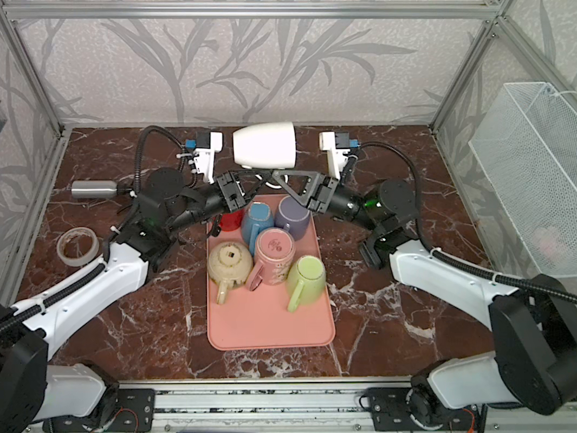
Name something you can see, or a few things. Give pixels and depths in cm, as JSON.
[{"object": "pink plastic tray", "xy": [308, 245], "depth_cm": 98.2}, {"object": "pink mug", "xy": [274, 244], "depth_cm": 85.6}, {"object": "white wire basket", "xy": [548, 201], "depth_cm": 81.7}]
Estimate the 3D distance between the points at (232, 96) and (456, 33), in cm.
62.5
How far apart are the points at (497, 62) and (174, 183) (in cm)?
92.2
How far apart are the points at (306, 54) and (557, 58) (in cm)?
55.0
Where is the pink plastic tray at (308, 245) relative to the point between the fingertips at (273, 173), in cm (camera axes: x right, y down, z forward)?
11.7, 18.6, 27.6
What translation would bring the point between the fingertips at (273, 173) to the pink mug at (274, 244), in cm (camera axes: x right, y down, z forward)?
2.0, 15.7, 15.0
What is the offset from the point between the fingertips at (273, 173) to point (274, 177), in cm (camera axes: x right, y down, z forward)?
0.1, 0.6, -0.9
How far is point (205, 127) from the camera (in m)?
1.245
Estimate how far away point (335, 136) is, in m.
0.686
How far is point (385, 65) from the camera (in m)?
1.132
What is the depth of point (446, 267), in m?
0.552
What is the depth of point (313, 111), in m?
1.256
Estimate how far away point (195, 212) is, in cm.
64.9
